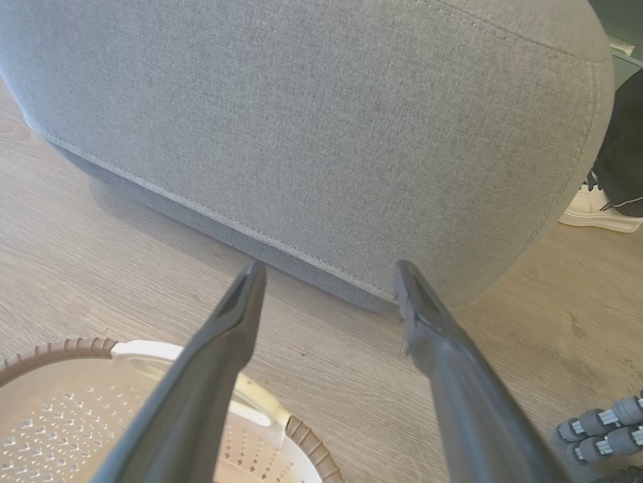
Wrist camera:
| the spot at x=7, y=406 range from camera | 19.5 centimeters |
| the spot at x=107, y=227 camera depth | 44.2 centimeters |
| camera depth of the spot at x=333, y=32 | 18.2 centimeters |
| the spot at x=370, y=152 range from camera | 21.0 centimeters |
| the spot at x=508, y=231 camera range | 22.1 centimeters |
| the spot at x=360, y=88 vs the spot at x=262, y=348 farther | The spot at x=262, y=348 |
